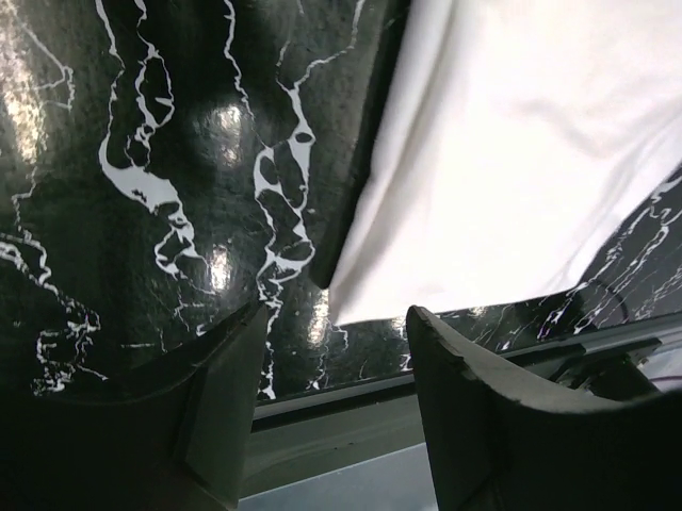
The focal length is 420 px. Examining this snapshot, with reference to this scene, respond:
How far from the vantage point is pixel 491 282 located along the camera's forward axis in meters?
0.25

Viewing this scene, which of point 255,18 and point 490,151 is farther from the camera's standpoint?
point 490,151

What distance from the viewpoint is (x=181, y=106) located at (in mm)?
142

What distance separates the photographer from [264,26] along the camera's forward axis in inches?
5.32

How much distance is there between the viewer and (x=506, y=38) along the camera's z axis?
0.16 meters

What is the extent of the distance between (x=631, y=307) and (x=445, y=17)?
43.9 cm

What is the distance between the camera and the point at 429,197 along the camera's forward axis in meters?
0.19

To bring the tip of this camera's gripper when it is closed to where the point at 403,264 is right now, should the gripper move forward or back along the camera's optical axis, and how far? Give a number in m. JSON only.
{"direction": "forward", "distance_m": 0.060}

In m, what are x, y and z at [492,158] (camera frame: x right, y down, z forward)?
(0.070, -0.047, 0.192)

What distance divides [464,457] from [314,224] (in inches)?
5.33

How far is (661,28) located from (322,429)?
1.124 ft

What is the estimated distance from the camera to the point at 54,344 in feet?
0.63

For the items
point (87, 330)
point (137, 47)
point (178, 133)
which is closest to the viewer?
point (137, 47)

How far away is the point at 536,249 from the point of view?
247 mm

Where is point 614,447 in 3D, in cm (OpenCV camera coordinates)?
(2.9, 2.0, 4.4)

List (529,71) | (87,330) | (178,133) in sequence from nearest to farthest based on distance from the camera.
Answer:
(178,133)
(529,71)
(87,330)

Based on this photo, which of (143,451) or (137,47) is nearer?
(143,451)

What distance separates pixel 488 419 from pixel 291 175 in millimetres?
132

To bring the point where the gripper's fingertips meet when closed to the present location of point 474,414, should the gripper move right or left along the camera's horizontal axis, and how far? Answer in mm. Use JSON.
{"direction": "right", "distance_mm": 27}

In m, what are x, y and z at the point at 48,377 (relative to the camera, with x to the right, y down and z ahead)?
(-0.146, 0.058, 0.203)

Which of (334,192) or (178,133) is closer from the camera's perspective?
(178,133)

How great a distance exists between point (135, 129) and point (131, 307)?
0.09 metres

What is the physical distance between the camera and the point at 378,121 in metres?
0.18

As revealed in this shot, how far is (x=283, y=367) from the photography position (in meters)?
0.28

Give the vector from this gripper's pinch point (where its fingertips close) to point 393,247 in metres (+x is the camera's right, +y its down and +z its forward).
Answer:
(0.026, -0.025, 0.046)

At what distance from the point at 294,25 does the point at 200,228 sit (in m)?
0.09

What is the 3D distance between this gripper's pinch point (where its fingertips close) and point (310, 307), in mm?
95
